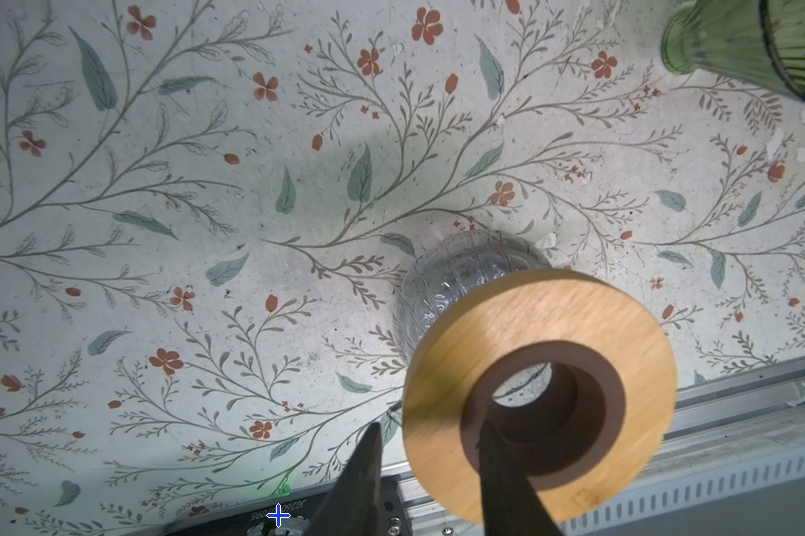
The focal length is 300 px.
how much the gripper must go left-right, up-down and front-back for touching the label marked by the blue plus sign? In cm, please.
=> 12.1 centimeters to the left / 19.0 centimeters down / 7.5 centimeters forward
